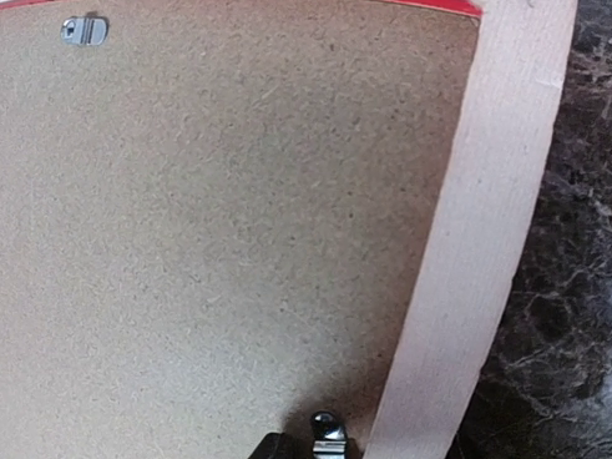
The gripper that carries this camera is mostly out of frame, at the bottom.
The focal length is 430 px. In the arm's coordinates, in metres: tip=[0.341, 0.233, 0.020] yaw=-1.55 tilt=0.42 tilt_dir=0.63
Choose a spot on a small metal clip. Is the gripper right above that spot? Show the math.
Small metal clip: at (330, 447)
Going straight down, the gripper lands at: (366, 452)
Error right in the image ≈ -0.010 m
Error up in the image ≈ -0.002 m
Image right, in the arm's axes = (cos(yaw), sin(yaw)) = (cos(-1.55), sin(-1.55)) = (0.021, -1.000)
Image up, in the arm's axes = (-sin(yaw), cos(yaw)) = (1.000, 0.021)
Move = error right × image right + error up × image up = -0.010 × (0.021, -1.000) + (-0.002) × (1.000, 0.021) = (-0.002, 0.010) m
Target = tip + move = (0.341, 0.233) + (-0.002, 0.010) = (0.339, 0.243) m
Length of the move = √((-0.002)² + 0.010²) = 0.010 m
Lined up (within 0.02 m)? 0.010 < 0.02, so yes
